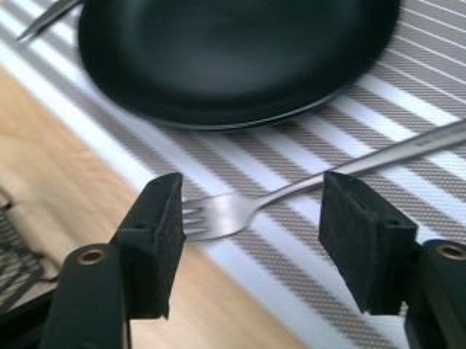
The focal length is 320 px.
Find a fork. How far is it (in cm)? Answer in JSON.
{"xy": [217, 215], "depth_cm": 17.6}
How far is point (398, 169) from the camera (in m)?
0.173
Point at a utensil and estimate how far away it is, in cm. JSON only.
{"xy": [53, 15], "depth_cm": 26.1}
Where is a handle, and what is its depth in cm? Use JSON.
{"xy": [450, 134], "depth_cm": 17.6}
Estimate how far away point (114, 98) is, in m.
0.185
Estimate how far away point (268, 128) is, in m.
0.195
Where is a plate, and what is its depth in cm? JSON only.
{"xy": [207, 64], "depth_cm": 21.2}
